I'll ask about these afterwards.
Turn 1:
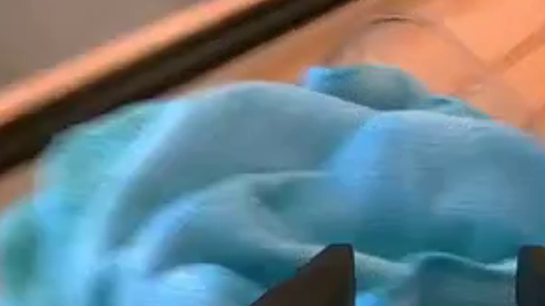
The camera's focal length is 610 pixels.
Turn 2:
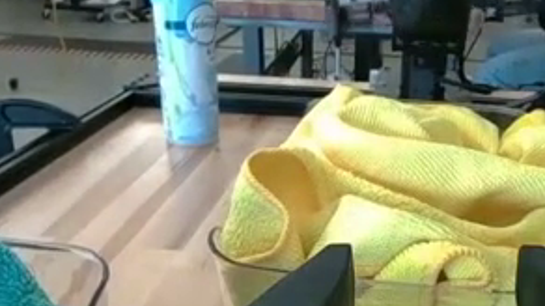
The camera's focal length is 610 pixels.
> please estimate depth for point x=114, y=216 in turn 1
8.7 inches.
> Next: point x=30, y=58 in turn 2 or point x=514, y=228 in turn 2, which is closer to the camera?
Point x=514, y=228 in turn 2.
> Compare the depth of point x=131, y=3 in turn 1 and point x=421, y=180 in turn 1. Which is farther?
Point x=131, y=3 in turn 1.
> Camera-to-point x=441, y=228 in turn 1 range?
8.4 inches.
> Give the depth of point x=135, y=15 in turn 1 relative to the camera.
58.8 inches.
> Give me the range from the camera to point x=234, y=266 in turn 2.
9.4 inches.
